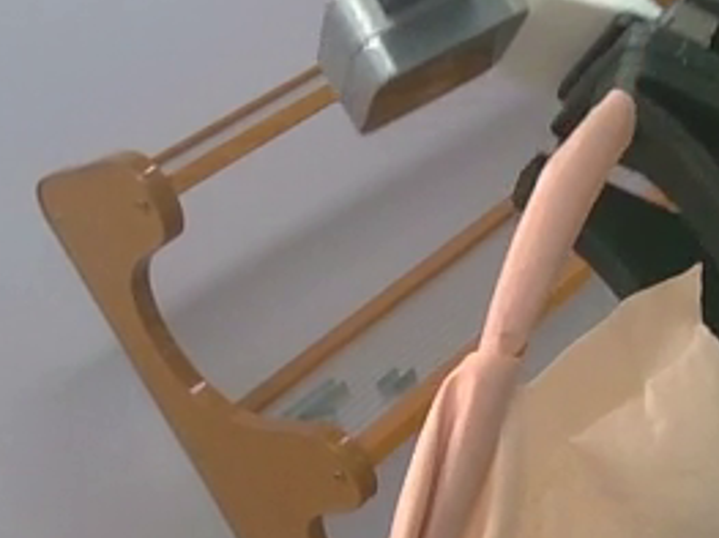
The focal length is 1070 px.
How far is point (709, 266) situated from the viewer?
0.786ft

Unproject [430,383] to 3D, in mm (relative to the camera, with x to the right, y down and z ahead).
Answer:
(33, 54, 493)

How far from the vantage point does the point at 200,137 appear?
572 mm

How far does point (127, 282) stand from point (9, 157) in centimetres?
11.8

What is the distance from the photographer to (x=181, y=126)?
2.086 ft

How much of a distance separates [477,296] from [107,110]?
0.23 m

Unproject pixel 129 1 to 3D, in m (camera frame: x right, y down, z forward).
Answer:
(-0.125, -0.145, 0.625)

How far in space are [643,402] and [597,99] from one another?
0.07 m

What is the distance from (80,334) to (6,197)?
0.08 meters

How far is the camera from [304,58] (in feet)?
2.28

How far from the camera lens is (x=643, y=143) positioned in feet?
0.71

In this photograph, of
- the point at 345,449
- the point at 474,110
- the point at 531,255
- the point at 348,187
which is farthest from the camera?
the point at 474,110

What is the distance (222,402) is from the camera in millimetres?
514

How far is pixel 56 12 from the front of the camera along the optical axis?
59.7 cm

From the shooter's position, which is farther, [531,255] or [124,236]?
[124,236]

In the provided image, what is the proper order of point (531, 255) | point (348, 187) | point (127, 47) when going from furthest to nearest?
point (348, 187) → point (127, 47) → point (531, 255)

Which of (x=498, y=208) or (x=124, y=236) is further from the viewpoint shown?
(x=498, y=208)

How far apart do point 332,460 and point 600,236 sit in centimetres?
22.8

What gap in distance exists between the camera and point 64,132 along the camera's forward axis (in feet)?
1.95

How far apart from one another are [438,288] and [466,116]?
167 mm

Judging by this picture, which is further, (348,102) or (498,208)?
(498,208)

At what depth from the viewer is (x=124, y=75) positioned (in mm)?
618

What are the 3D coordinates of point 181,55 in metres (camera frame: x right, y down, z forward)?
(-0.100, -0.120, 0.642)
